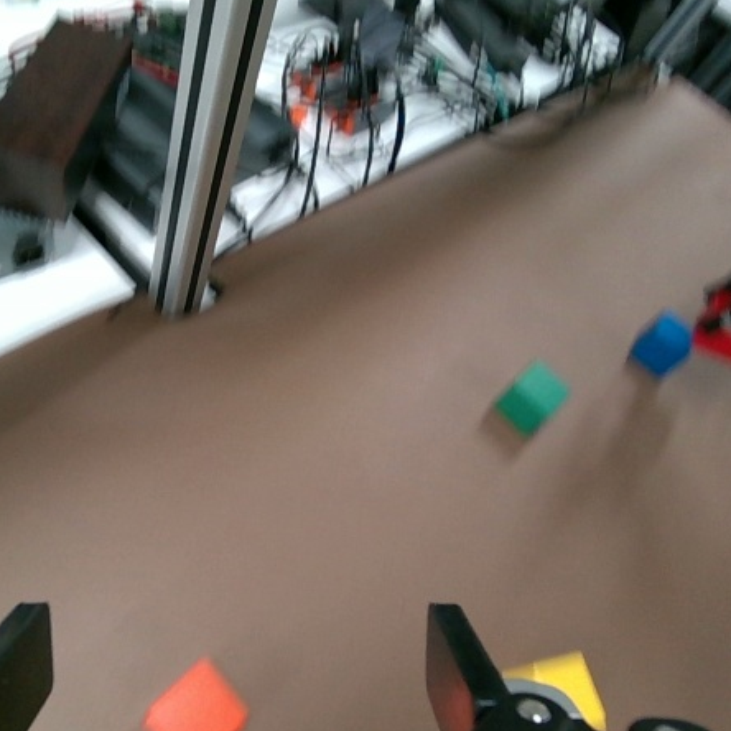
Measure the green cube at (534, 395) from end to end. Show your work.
Real size ≈ 6.9 cm
Opposite edges: (509, 421), (555, 375)
Size in pixels = √((555 - 509)² + (421 - 375)²) = 65 px
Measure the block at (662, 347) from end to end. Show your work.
Real size ≈ 6.9 cm
Opposite edges: (644, 366), (685, 324)
Size in pixels = √((685 - 644)² + (366 - 324)²) = 59 px
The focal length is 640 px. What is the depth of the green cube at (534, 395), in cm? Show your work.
Depth = focal length · real size / size in pixels = 640 · 6.9 / 65 = 67.9 cm
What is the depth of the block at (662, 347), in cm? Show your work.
Depth = focal length · real size / size in pixels = 640 · 6.9 / 59 = 74.8 cm
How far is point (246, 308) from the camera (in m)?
0.67
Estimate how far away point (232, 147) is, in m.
0.47
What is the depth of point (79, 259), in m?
0.65
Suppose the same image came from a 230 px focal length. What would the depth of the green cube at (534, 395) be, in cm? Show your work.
Depth = focal length · real size / size in pixels = 230 · 6.9 / 65 = 24.4 cm
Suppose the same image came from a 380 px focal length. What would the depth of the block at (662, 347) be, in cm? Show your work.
Depth = focal length · real size / size in pixels = 380 · 6.9 / 59 = 44.4 cm
